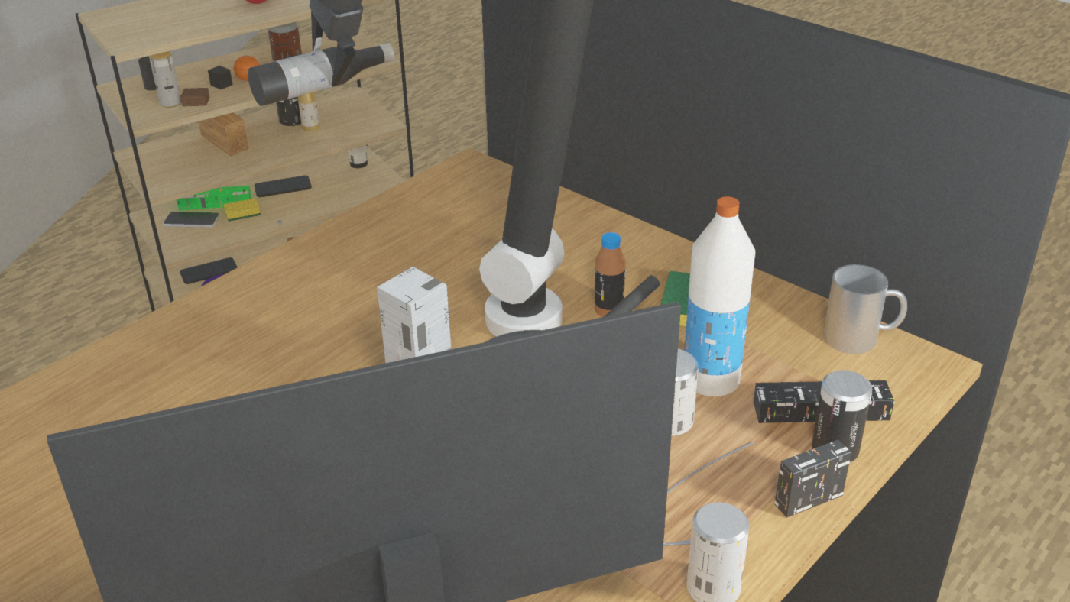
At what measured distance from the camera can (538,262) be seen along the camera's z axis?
1.76 metres

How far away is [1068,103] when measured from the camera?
1572 mm

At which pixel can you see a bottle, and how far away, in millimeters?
(719, 300), 1616 millimeters

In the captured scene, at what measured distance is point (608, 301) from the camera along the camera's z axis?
1866 millimetres

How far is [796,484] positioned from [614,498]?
39.2cm

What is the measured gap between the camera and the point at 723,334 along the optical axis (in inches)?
64.97

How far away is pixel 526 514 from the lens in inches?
45.62

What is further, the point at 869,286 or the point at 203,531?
the point at 869,286

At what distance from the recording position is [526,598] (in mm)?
1412

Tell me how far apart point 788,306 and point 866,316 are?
171mm

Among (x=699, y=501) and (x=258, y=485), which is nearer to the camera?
(x=258, y=485)

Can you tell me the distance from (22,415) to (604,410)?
1023 millimetres

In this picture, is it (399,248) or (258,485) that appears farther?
(399,248)

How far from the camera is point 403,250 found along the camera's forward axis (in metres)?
2.06

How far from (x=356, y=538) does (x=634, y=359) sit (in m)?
0.32

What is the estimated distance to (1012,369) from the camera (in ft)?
10.46

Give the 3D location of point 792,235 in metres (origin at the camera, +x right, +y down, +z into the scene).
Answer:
(0.449, -0.114, 1.996)

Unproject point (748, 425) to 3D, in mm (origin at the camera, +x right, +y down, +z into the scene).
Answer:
(310, 180, 1665)

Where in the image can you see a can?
(717, 553)
